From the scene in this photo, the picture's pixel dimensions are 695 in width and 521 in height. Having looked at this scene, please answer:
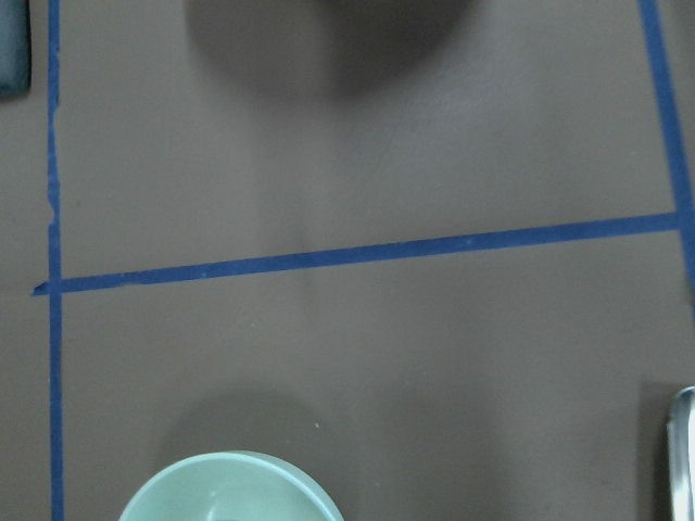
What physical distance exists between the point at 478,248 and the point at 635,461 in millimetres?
143

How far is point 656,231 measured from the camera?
0.28 metres

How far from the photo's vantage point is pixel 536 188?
0.967 ft

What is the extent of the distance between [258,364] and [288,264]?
65 mm

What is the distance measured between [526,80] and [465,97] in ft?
0.12

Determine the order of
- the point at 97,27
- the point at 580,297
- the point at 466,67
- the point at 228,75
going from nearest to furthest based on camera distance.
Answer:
1. the point at 580,297
2. the point at 466,67
3. the point at 228,75
4. the point at 97,27

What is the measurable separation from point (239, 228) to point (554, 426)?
0.730ft

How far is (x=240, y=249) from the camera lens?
32.5 cm

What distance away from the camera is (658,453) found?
0.882ft

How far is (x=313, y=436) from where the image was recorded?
30.5 centimetres

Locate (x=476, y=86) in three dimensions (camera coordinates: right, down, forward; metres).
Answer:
(0.078, -0.106, 0.307)

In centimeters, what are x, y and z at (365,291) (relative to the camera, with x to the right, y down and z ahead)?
(1.0, 2.0, 30.7)

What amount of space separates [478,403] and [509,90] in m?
0.19

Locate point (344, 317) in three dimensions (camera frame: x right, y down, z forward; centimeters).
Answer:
(-0.3, 3.6, 30.8)

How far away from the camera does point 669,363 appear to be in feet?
0.90

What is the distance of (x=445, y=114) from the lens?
12.16 inches

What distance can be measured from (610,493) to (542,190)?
0.562ft

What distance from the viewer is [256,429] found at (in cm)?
31.2

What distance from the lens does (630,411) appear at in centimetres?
27.4

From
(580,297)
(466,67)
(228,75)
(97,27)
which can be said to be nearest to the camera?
(580,297)

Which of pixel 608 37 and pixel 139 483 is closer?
pixel 608 37

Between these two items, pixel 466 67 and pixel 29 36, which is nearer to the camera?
pixel 466 67
